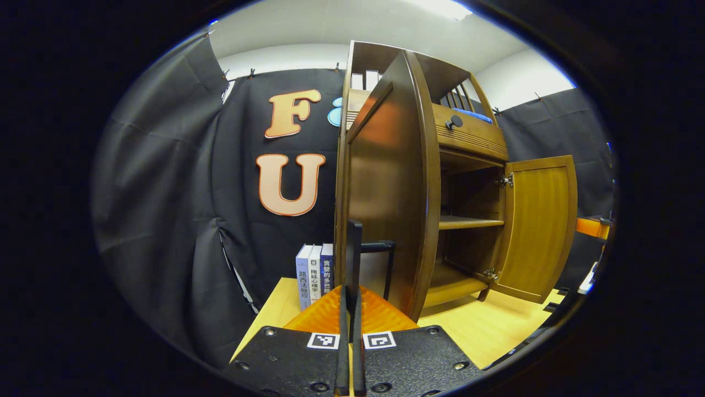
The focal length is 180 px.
camera distance: pixel 326,233 less than pixel 307,271? Write 1 for yes and 0 for no.
0
camera distance: pixel 484,124 less than pixel 446,252? Write 1 for yes and 0 for no.
1
camera distance: pixel 339,331 less than pixel 468,216? Write 1 for yes and 0 for no.
1
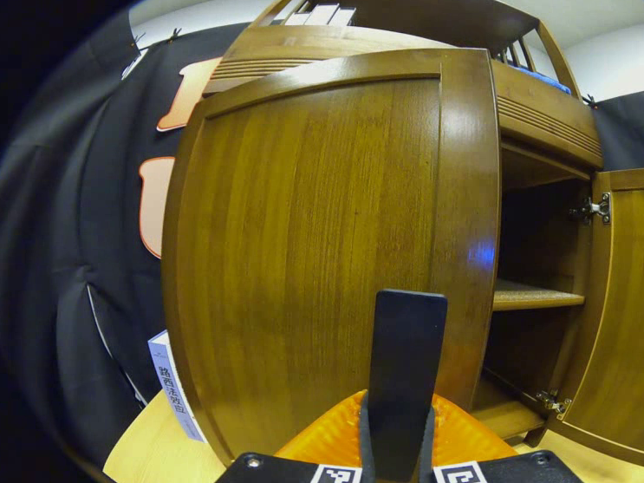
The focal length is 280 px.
camera distance: pixel 423,209 less than pixel 398,342? Write 1 for yes and 0 for no.
0
camera distance: pixel 331,185 less than pixel 380,437? Write 1 for yes and 0 for no.
0
camera distance: pixel 373,420 less than pixel 325,124? Write 1 for yes and 0 for no.
1
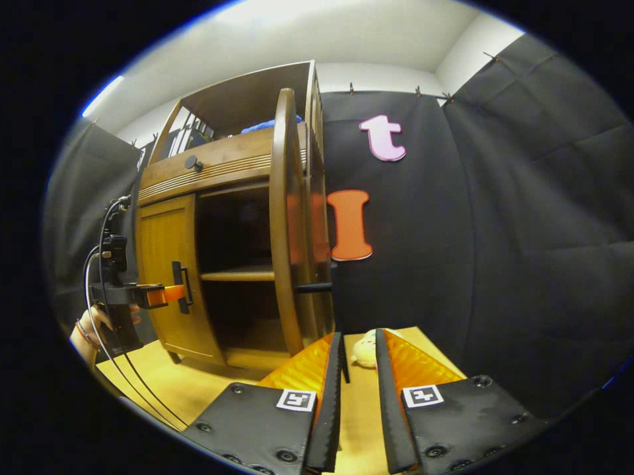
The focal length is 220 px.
camera distance: pixel 335,183 less than pixel 405,345? Write 1 for yes and 0 for no.
0
camera distance: pixel 498,171 less than pixel 437,91? Write 1 for yes and 0 for no.
1
camera distance: pixel 340,81 less than pixel 246,115? Write 1 for yes and 0 for no.
0
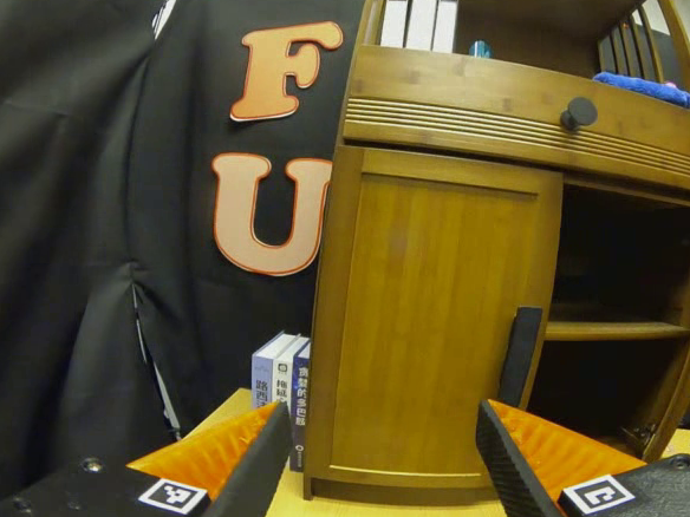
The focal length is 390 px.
camera distance: pixel 638,168 less than pixel 227,177? Write 1 for yes and 0 for no.
1
camera distance: pixel 495,295 less than pixel 132,113? Write 1 for yes and 0 for no.
1
camera distance: pixel 175,359 less than pixel 435,328? Write 1 for yes and 0 for no.
0
